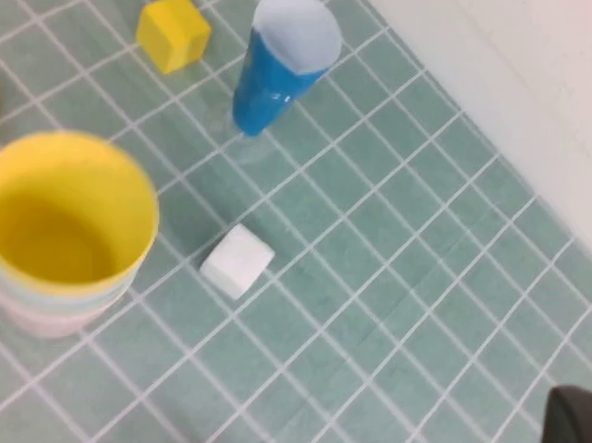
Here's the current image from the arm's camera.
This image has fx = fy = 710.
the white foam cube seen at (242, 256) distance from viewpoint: 47.8 cm.
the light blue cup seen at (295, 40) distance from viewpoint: 44.9 cm.
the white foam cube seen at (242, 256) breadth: 4.6 cm.
